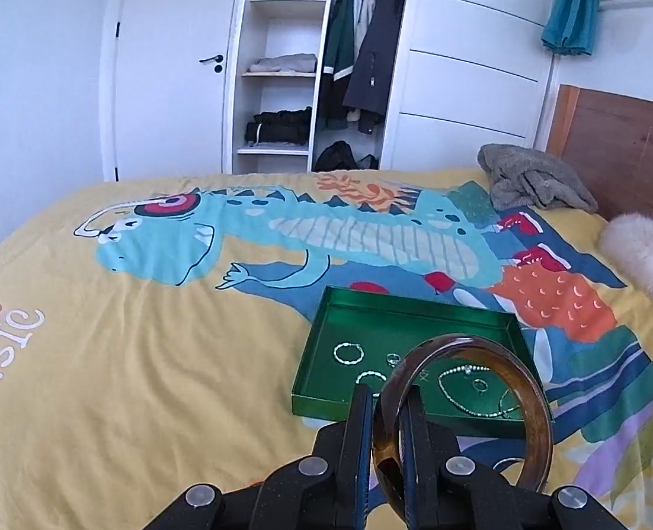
camera depth of the spot at pixel column 278, row 205 = 929 millimeters.
depth of the spot at pixel column 391, row 250 = 707 millimeters.
the spot at pixel column 361, row 341 depth estimate = 492 millimeters.
